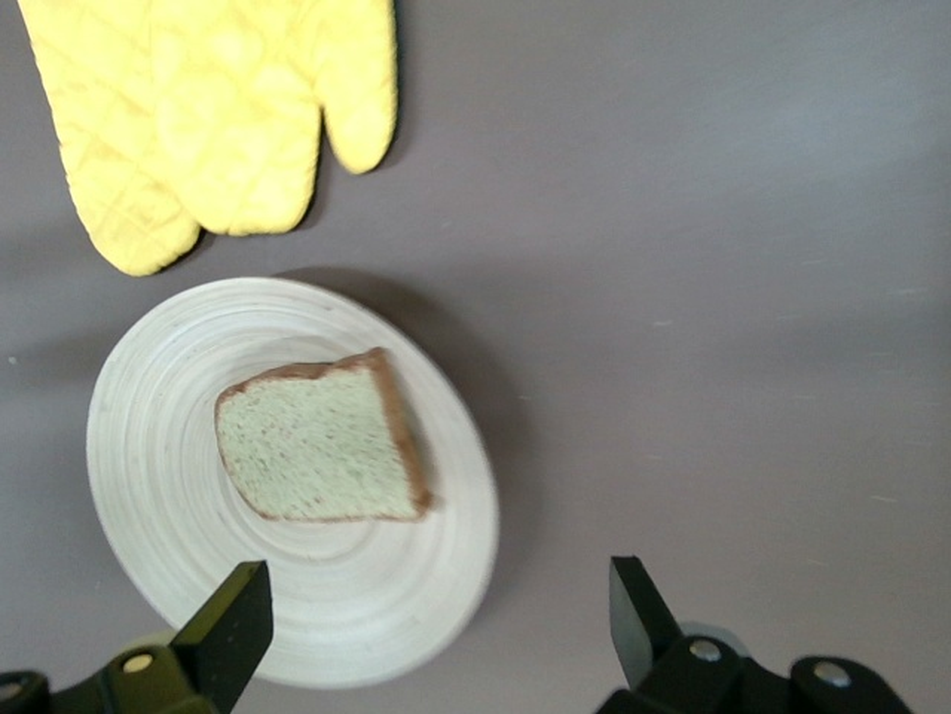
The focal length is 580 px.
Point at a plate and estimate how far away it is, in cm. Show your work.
Pixel: (375, 595)
Edge pixels: (102, 371), (485, 590)
Size in pixels = sqrt((485 - 102)^2 + (590 - 371)^2) = 441 px
True size: about 29.8 cm
Depth = focal length * true size / size in pixels = 580 * 29.8 / 441 = 39.2 cm
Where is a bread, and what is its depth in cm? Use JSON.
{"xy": [315, 439], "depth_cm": 37.3}
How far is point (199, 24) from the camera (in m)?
0.340
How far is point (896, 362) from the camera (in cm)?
32.3
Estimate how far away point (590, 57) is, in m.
0.319
